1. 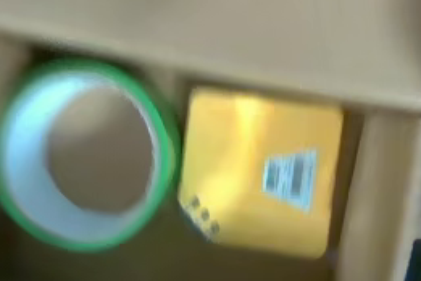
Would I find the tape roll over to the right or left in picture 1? Left.
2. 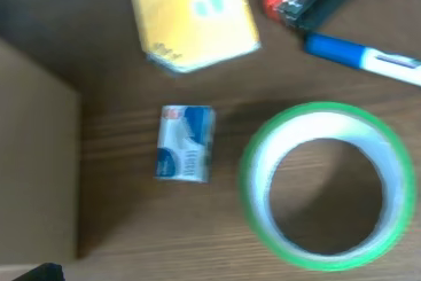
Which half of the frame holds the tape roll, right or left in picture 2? Right.
